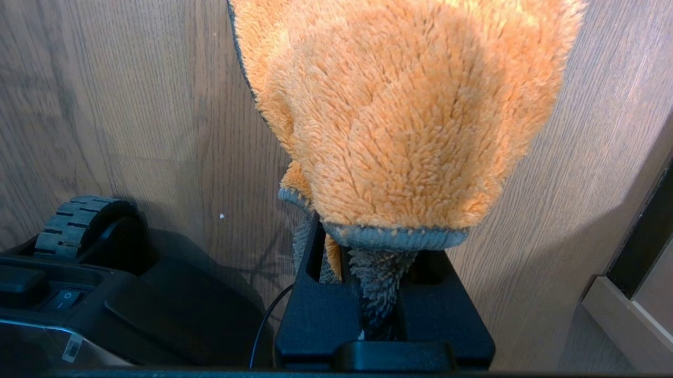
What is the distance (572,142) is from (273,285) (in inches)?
18.19

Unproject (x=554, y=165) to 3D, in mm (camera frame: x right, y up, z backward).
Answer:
(272, 34, -425)

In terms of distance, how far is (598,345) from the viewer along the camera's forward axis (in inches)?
21.61

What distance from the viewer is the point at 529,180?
1.430 feet

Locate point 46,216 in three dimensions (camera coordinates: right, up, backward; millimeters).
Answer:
(-448, -37, -514)

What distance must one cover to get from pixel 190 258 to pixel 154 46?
0.307 metres

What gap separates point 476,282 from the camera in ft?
1.688

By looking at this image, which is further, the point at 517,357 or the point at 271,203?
the point at 517,357

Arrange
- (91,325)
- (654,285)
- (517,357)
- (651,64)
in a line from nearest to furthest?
1. (91,325)
2. (651,64)
3. (654,285)
4. (517,357)

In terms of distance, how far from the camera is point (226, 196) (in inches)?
18.83

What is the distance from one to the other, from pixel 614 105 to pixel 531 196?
137mm

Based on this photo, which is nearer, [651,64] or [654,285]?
[651,64]

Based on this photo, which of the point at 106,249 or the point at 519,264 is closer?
the point at 106,249

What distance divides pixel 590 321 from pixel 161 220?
68.4 centimetres

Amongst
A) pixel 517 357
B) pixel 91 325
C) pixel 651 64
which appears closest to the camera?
pixel 91 325

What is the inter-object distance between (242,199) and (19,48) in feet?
1.058

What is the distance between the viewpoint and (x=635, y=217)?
45.6cm

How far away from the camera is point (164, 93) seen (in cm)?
42.1

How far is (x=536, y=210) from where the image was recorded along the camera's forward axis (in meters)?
0.455

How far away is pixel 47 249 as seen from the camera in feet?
1.259

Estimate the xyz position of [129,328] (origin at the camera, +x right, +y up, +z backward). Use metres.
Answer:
(-0.195, -0.128, -0.314)

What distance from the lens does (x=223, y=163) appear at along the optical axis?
457mm

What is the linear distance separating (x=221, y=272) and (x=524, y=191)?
1.509ft
